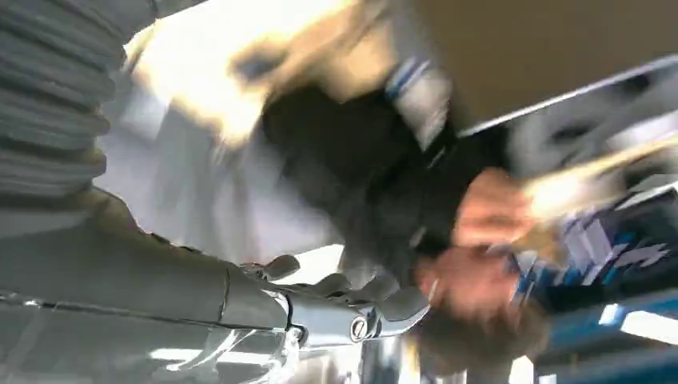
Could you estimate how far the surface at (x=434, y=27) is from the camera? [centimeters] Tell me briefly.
Roughly 27.7 centimeters from the viewpoint.
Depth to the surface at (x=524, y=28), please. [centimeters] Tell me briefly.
24.8 centimeters from the camera.
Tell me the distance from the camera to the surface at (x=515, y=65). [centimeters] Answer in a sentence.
Its depth is about 23.5 centimeters.
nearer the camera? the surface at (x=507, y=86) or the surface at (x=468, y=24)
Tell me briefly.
Closer: the surface at (x=507, y=86)
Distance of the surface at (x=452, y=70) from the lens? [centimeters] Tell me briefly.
About 25.0 centimeters.
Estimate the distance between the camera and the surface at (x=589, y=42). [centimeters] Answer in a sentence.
The depth is 22.5 centimeters.
